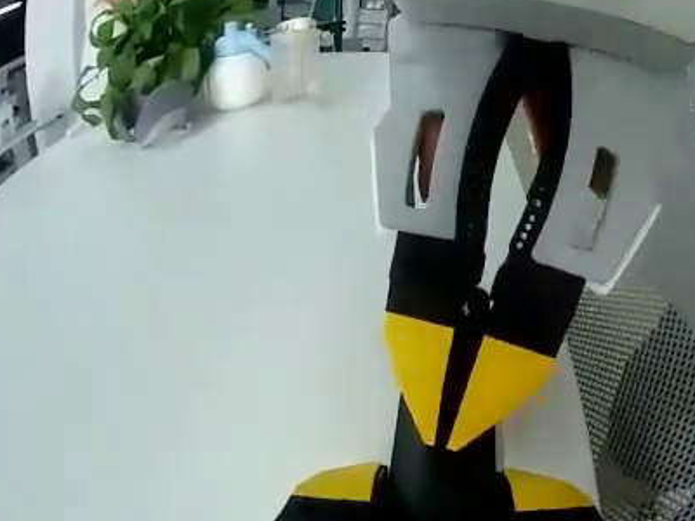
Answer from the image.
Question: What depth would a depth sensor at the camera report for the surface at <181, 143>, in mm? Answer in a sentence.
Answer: The camera sees the surface at <181, 143> at a depth of 470 mm.

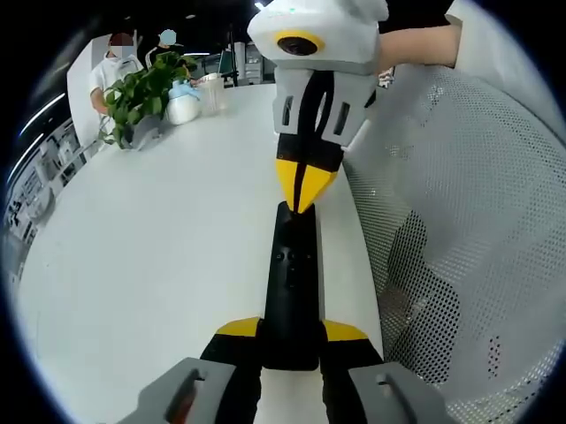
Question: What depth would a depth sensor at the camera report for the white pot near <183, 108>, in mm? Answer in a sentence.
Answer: The camera sees the white pot near <183, 108> at a depth of 412 mm.

